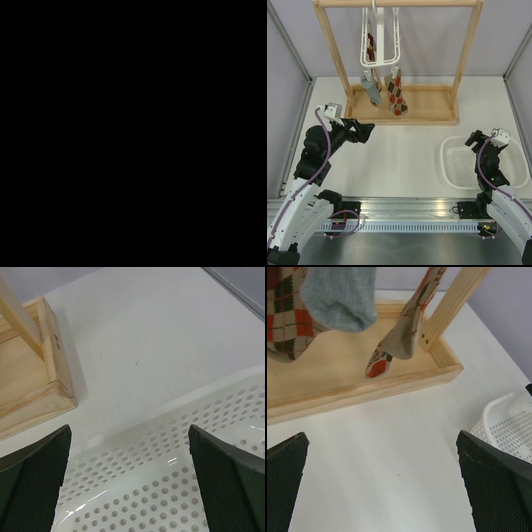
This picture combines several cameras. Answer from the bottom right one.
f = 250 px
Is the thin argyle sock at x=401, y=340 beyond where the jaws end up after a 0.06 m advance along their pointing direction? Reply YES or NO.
YES
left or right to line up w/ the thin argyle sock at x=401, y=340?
right
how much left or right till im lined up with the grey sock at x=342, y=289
0.029 m to the left
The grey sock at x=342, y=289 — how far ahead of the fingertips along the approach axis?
0.112 m
